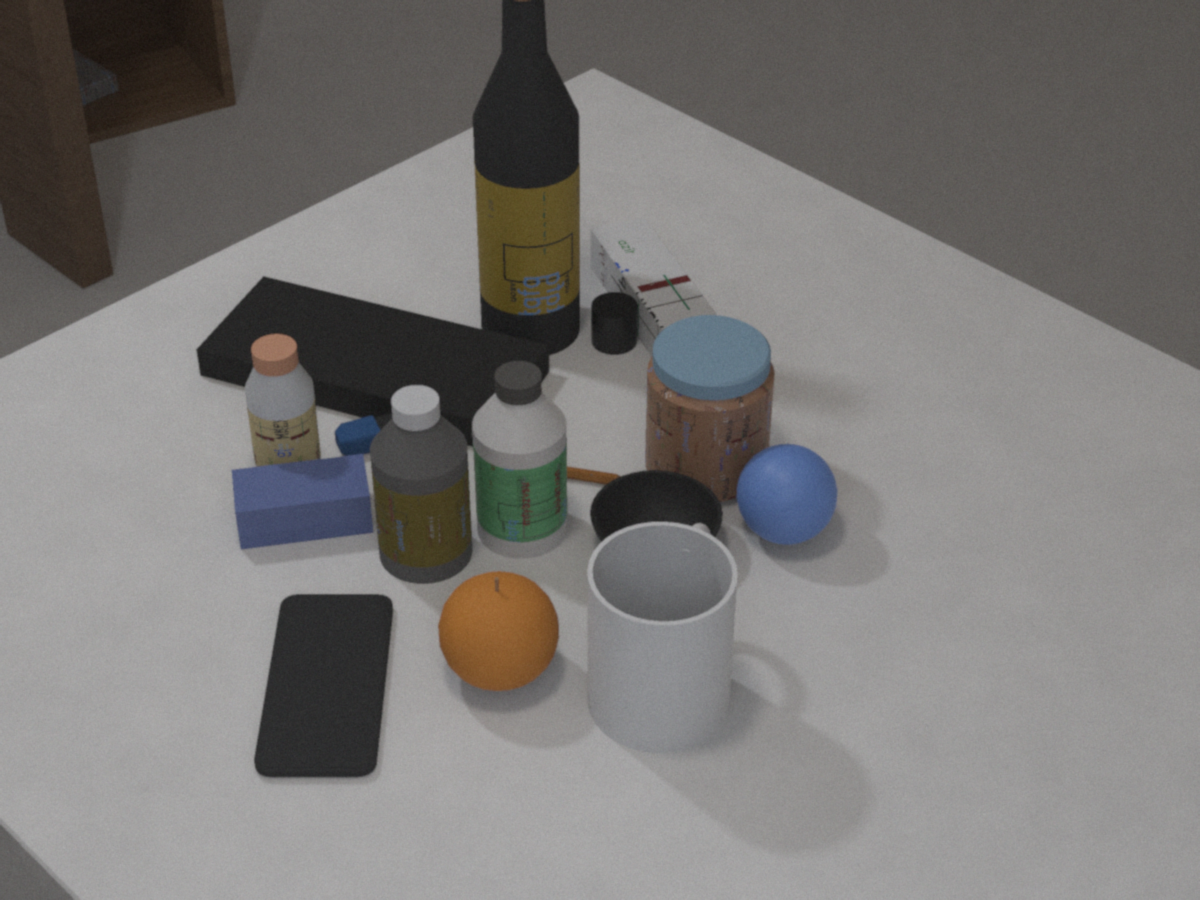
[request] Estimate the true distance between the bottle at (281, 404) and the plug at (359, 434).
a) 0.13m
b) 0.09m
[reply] b
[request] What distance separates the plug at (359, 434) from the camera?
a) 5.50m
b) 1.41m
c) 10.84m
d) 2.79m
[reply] b
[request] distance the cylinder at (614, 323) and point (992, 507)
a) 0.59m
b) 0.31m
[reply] b
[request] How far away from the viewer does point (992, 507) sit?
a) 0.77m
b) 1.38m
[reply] b
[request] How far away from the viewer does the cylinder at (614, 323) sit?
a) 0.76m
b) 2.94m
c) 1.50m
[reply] c
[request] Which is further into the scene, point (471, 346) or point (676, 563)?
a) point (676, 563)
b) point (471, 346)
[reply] b
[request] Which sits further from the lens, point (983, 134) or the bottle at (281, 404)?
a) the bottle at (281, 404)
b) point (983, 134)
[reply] b
